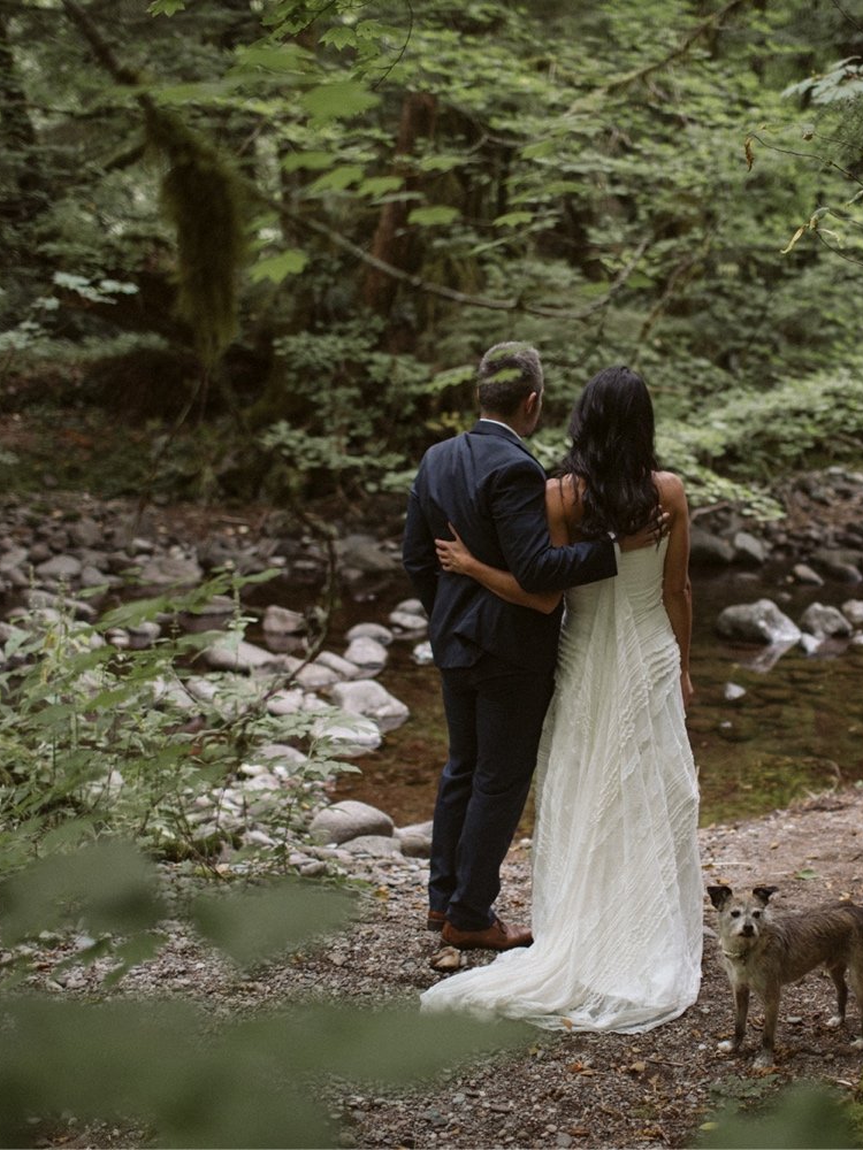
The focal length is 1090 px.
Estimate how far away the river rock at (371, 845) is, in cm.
561.3
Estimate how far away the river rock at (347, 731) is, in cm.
627.9
